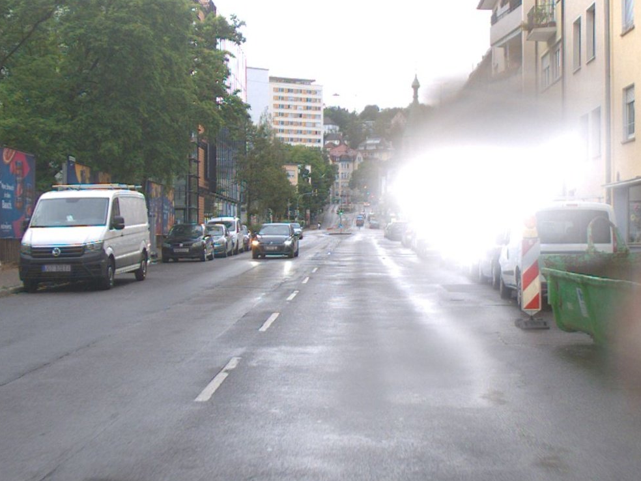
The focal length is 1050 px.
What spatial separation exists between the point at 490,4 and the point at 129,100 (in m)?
25.7

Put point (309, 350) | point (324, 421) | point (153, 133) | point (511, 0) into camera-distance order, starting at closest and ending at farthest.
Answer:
point (324, 421)
point (309, 350)
point (153, 133)
point (511, 0)

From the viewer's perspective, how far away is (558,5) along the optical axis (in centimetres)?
4040

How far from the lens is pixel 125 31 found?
39.3m

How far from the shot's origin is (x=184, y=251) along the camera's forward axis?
132ft

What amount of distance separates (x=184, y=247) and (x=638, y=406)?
33.0m

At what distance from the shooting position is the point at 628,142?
30.4 meters

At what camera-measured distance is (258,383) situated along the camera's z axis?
31.1ft

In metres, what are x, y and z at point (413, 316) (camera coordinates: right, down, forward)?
(1.45, 1.13, 16.38)

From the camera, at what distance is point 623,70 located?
3079 cm

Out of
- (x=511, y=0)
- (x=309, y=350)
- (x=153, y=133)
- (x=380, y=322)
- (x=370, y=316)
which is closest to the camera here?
(x=309, y=350)

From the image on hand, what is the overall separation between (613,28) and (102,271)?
56.6ft

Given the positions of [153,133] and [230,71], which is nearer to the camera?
[153,133]

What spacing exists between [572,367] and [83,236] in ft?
52.4

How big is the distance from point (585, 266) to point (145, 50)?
1180 inches

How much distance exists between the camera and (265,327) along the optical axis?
14.8m

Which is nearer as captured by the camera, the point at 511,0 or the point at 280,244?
the point at 280,244

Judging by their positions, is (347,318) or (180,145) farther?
(180,145)

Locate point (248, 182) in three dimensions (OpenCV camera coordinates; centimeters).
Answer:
(-508, -396, 7497)

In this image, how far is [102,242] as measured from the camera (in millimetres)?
24559

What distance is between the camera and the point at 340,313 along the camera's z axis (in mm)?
17187

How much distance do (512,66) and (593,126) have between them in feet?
70.8

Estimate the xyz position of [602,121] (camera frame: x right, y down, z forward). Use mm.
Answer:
(8877, -3568, 32645)
